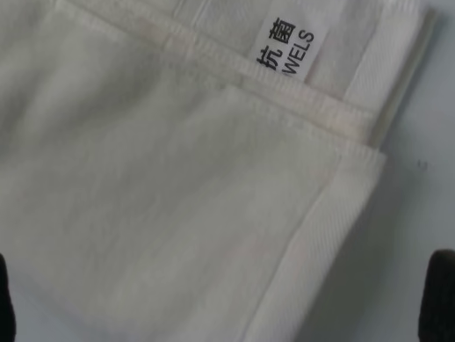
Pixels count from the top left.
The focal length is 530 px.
If this image were projected onto a see-through screen, is the towel @ [117, 166] on the left or right for viewers on the projector's side?
left
Pushing the towel @ [117, 166] from its left side in the image, would it travel toward the edge or the middle of the photo?
the middle
If the gripper visits the small white label @ [287, 47] and then comes home, is the outward part of the trip rightward as seen from the wrist camera?
yes
